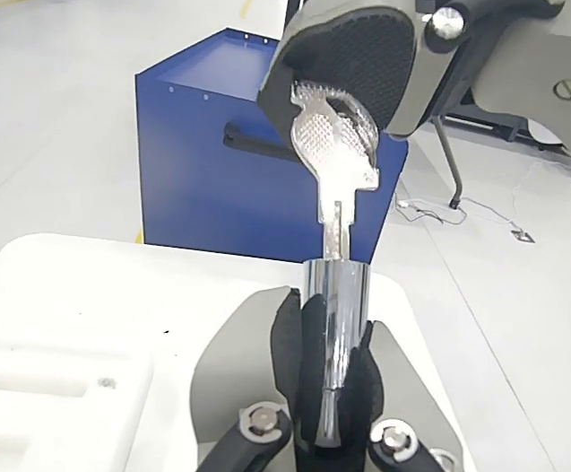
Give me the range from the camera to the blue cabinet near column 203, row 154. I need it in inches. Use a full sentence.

The blue cabinet near column 203, row 154 sits 27.9 in from the camera.

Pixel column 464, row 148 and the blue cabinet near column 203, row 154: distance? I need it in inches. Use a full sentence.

Measured point to point, pixel column 464, row 148 and the blue cabinet near column 203, row 154 are 140.2 in apart.

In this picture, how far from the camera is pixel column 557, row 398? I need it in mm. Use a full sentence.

Pixel column 557, row 398 is at a depth of 1373 mm.

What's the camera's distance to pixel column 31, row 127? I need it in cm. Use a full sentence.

Along the camera's viewing axis, pixel column 31, row 127 is 251.3 cm out.

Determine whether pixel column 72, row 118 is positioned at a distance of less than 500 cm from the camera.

yes

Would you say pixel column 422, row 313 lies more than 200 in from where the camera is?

no

